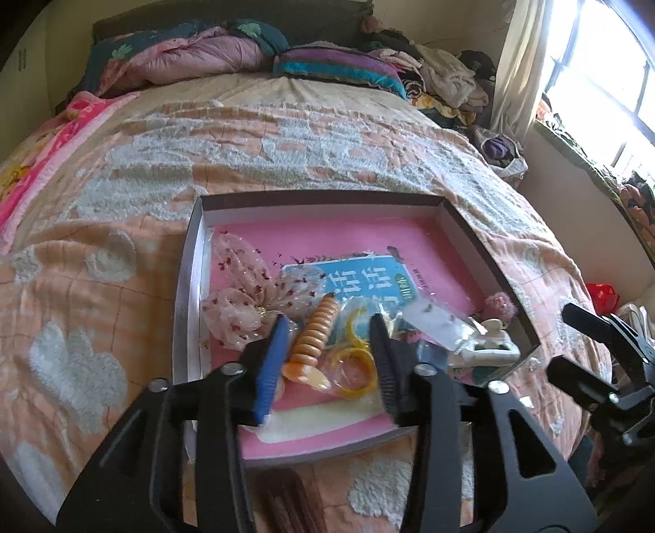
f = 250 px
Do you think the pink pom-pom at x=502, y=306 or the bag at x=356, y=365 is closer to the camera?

It's the bag.

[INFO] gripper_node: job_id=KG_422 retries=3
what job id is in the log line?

The job id is KG_422.

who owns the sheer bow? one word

Unknown

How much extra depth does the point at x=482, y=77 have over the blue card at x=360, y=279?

1.006 metres.

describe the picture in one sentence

Black gripper jaws reach toward a shallow pink-lined box of small accessories on a patterned bedspread, with pillows and a bright window behind.

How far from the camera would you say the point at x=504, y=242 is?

Roughly 0.311 metres from the viewpoint.

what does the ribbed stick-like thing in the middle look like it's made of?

It looks like it's made of wood.

